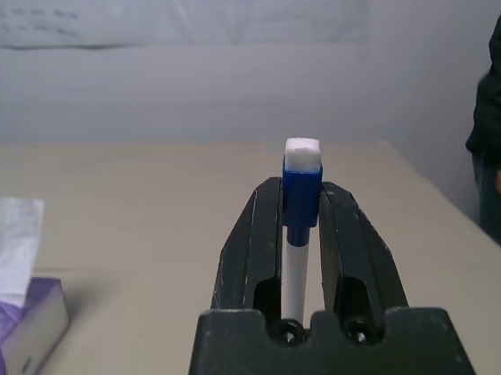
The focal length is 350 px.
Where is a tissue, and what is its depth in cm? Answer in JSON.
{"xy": [12, 221], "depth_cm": 33.4}
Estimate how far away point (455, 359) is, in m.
0.056
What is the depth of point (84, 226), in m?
0.598
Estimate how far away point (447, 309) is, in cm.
40.8
